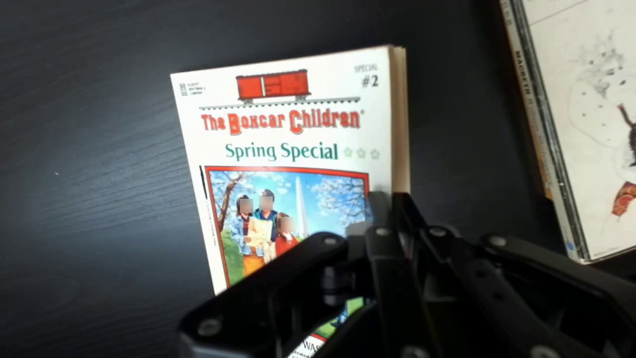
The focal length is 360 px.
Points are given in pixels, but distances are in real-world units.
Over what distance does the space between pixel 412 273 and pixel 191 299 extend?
217mm

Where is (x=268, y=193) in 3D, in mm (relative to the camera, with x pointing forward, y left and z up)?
(192, 28, -7)

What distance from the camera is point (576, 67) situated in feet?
0.623

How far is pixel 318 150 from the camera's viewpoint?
0.174 m

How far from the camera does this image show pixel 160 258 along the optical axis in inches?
10.19

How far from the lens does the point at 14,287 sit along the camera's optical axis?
10.57 inches

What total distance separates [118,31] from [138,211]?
4.50 inches

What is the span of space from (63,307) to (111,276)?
0.161 feet

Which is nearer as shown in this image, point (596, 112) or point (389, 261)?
point (389, 261)

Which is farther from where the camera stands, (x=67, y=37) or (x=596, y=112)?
(x=67, y=37)

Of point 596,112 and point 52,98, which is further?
point 52,98

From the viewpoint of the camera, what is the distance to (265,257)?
204 mm

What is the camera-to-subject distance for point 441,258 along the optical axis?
0.110m

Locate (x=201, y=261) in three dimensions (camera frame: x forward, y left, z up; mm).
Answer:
(259, 84, -58)

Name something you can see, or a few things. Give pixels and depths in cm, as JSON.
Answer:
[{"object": "book", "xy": [293, 139], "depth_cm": 17.7}]

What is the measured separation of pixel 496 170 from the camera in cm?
23.7

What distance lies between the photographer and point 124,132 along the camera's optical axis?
23.3 cm

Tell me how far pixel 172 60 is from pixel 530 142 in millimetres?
227
